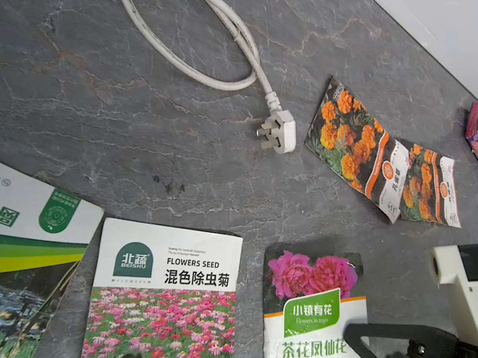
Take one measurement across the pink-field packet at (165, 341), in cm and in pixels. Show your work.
Real size ≈ 10.8 cm
Edge pixels: (86, 331), (233, 350)
Size in pixels = √((233 - 86)² + (350 - 331)²) = 148 px
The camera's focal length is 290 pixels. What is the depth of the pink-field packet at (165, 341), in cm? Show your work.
Depth = focal length · real size / size in pixels = 290 · 10.8 / 148 = 21.2 cm
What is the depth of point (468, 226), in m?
0.52
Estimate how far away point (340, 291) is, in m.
0.28
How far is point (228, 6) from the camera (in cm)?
29.1
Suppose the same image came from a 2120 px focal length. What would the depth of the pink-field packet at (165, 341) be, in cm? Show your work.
Depth = focal length · real size / size in pixels = 2120 · 10.8 / 148 = 154.7 cm
